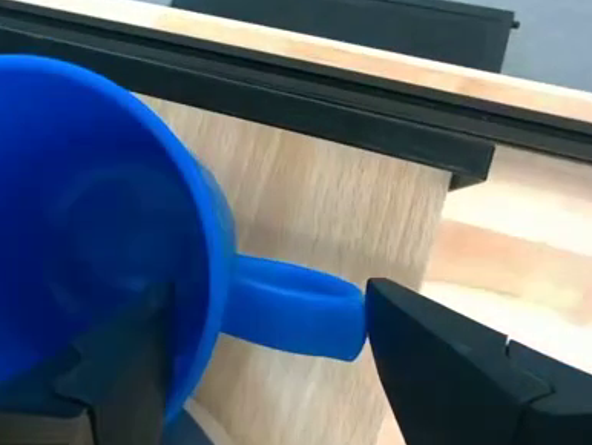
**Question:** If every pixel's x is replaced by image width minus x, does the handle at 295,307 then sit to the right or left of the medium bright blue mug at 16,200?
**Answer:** left

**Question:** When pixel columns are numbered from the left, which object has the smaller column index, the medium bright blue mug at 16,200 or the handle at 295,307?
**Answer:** the medium bright blue mug

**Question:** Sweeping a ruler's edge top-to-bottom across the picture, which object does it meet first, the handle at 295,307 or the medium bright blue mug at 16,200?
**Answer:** the medium bright blue mug

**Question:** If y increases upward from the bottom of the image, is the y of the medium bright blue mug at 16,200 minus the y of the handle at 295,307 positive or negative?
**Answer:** positive

